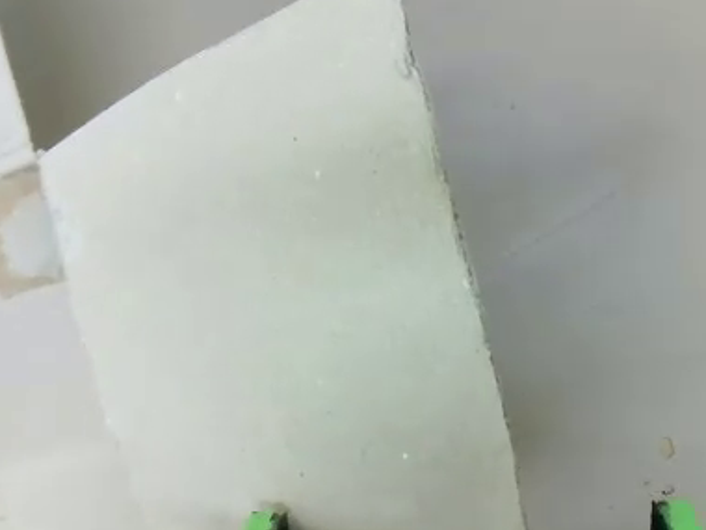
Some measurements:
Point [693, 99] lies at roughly 27.7 cm from the camera.
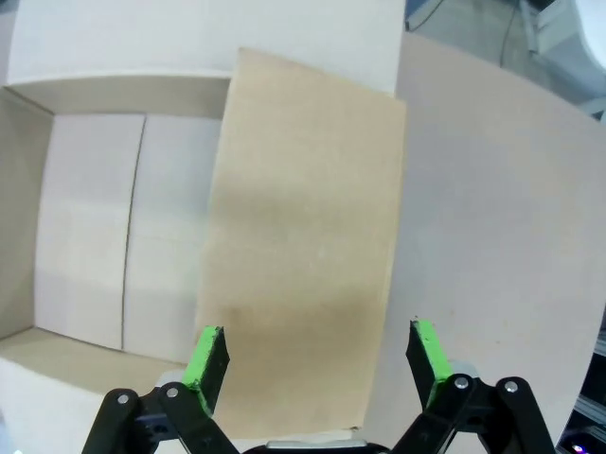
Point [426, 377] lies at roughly 10.7 cm from the camera.
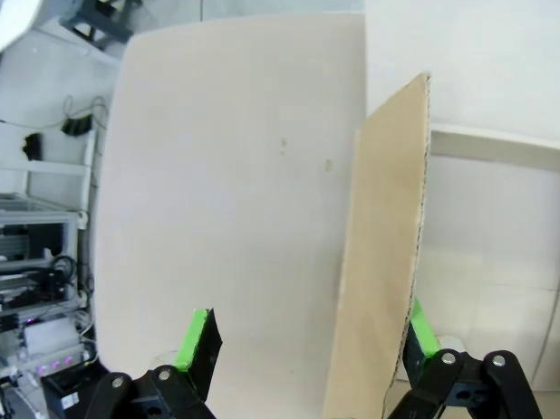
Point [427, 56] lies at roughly 32.7 cm from the camera.
